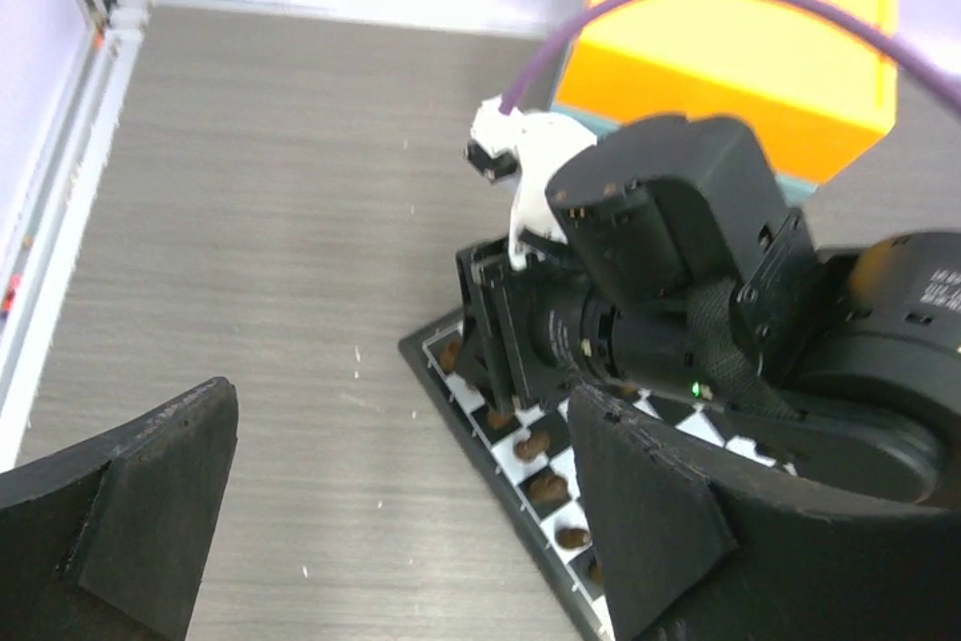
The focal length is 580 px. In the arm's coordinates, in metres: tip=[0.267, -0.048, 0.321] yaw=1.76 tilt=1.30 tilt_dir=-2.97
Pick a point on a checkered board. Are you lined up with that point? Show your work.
Checkered board: at (487, 441)
Going straight down, the gripper lands at: (372, 519)
Error right in the picture ≈ 0.085 m
Error up in the picture ≈ 0.055 m
Picture right, in the arm's axes = (cos(yaw), sin(yaw)) = (cos(1.76), sin(1.76)) = (-0.188, 0.982)
Picture up, in the arm's axes = (-sin(yaw), cos(yaw)) = (-0.982, -0.188)
Move = error right × picture right + error up × picture up = 0.085 × (-0.188, 0.982) + 0.055 × (-0.982, -0.188) = (-0.070, 0.073) m
New position = tip + move = (0.267, -0.048) + (-0.070, 0.073) = (0.197, 0.025) m
Distance to move = √((-0.070)² + 0.073²) = 0.101 m
Lined up (within 0.02 m)? 0.101 ≥ 0.02, so no
